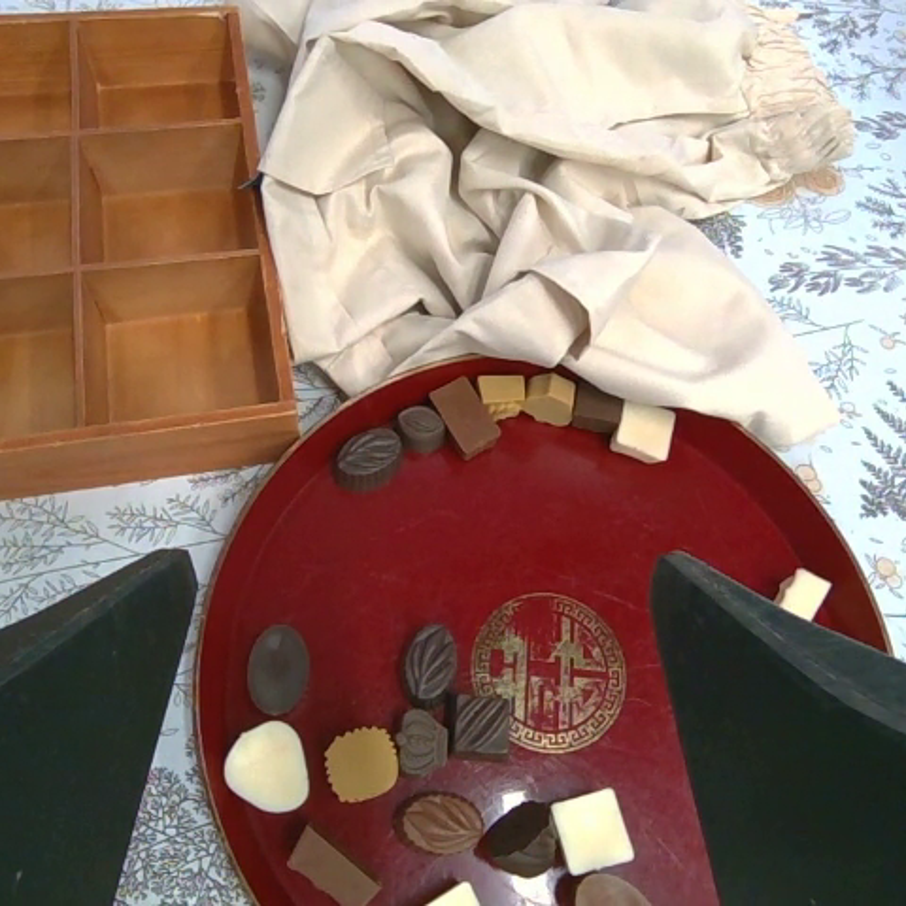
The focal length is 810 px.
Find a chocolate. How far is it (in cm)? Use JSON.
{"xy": [278, 661], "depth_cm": 33.1}
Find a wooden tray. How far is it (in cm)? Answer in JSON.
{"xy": [82, 363], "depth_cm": 34.8}
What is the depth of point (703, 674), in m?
0.122
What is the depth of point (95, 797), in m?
0.107
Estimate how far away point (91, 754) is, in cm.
10.6
